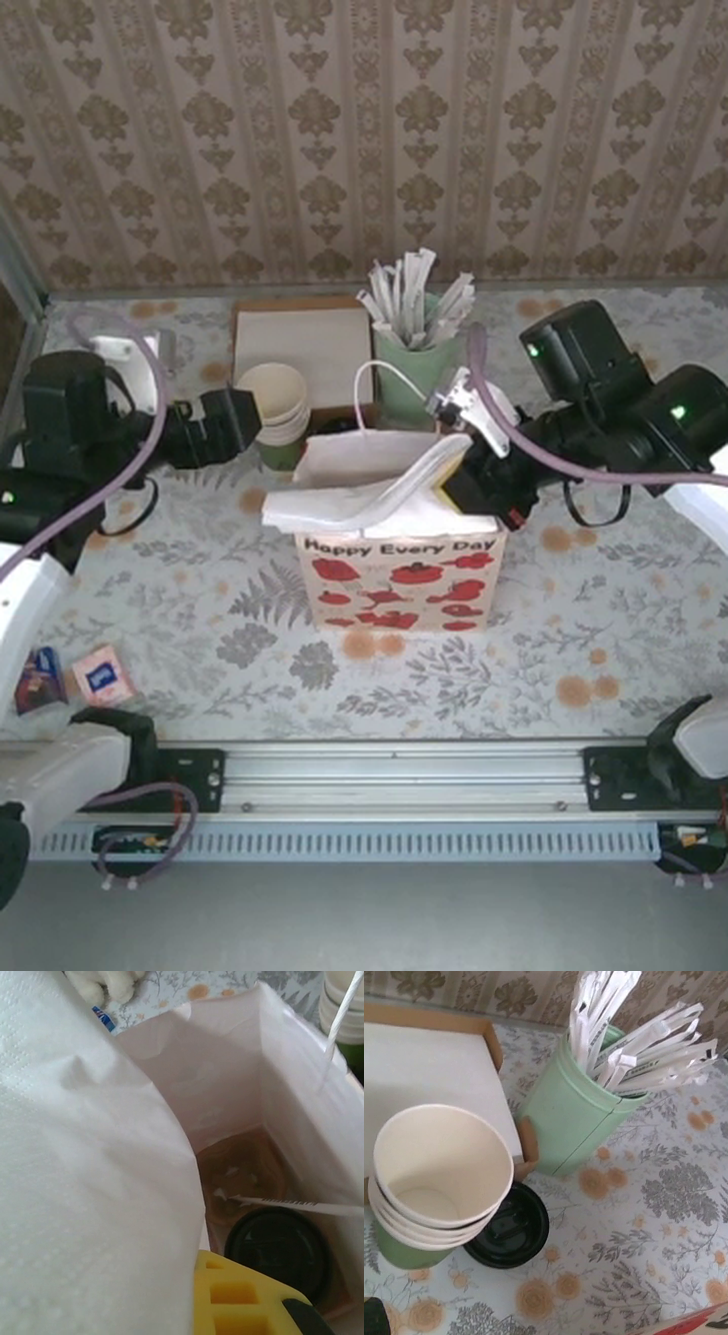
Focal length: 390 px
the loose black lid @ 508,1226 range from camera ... 400 millimetres.
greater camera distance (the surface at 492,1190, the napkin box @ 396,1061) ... The napkin box @ 396,1061.
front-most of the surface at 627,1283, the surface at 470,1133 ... The surface at 470,1133.
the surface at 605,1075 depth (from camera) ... 340 millimetres.
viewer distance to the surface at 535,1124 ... 435 millimetres.
